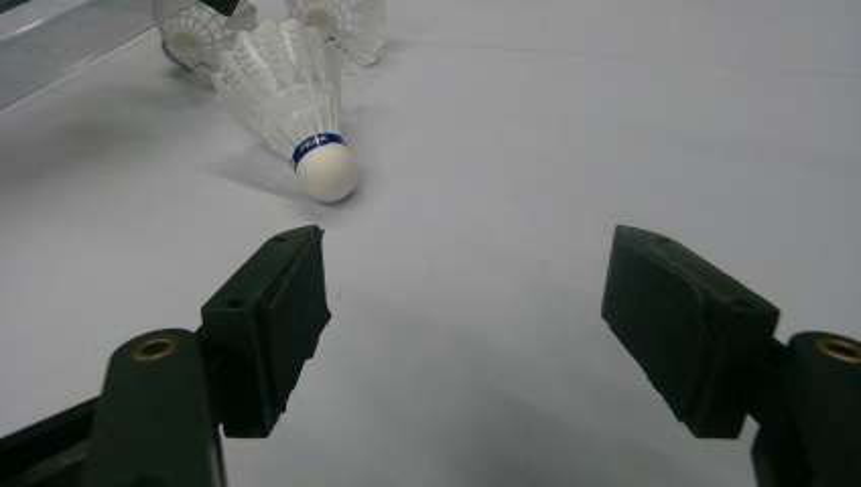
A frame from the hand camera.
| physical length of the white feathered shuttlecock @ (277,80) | 73mm. |
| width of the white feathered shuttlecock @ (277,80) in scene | 50mm. |
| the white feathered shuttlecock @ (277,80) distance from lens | 189mm. |
